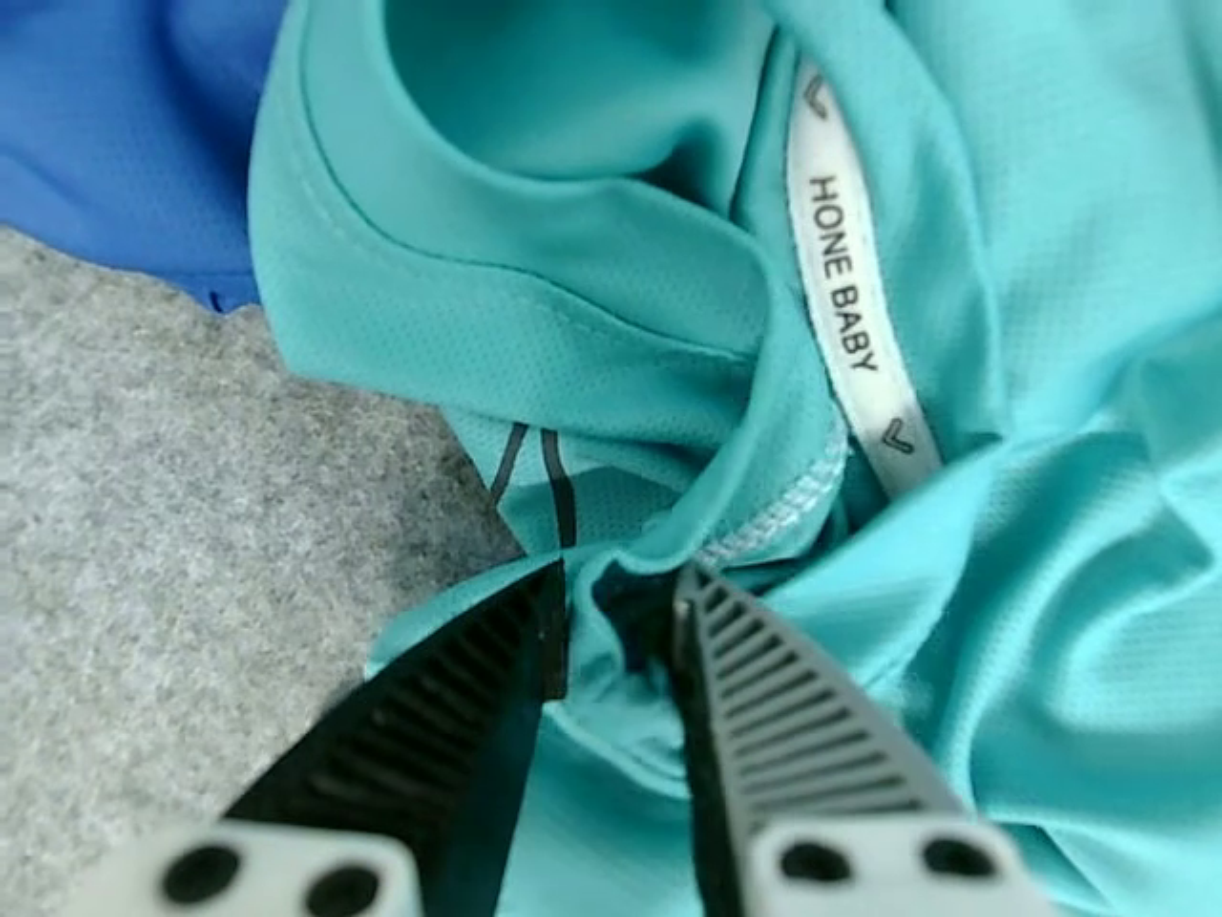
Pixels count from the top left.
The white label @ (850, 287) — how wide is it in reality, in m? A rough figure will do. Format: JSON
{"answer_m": 0.01}

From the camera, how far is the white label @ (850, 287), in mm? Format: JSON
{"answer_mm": 124}

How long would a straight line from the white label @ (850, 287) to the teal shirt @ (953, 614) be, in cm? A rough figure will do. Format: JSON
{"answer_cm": 5}

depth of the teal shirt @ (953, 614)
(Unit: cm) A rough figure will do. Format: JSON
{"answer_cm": 14}

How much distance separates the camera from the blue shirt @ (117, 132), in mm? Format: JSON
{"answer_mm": 121}

